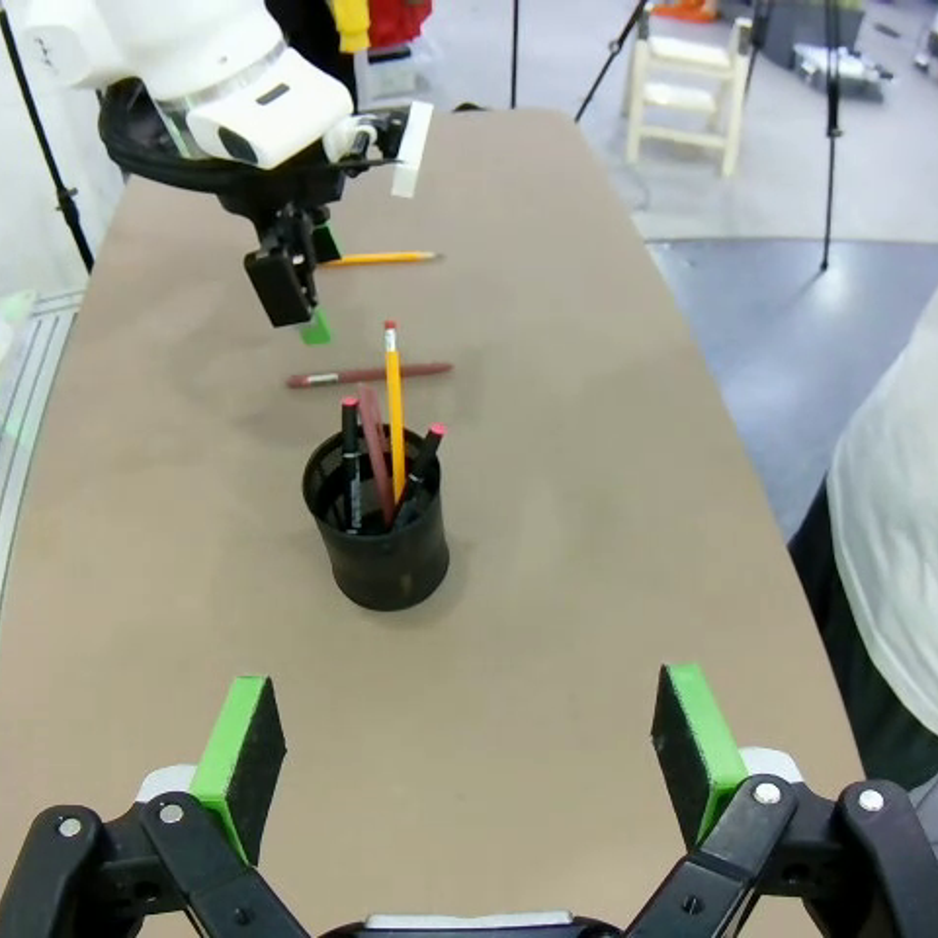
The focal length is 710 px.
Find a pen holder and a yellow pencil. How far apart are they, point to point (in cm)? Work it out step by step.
Pen holder: at (387, 571), depth ≈ 42.9 cm
Yellow pencil: at (397, 434), depth ≈ 42.6 cm
Difference in the image plane ≈ 8.3 cm
Depth difference = 42.9 - 42.6 = 0.3 cm
Straight-line distance = sqrt(difference in the image plane^2 + depth difference^2) = sqrt(8.3^2 + 0.3^2) = 8.3 cm
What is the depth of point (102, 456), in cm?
55.7
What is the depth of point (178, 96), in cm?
34.2
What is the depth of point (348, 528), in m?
0.446
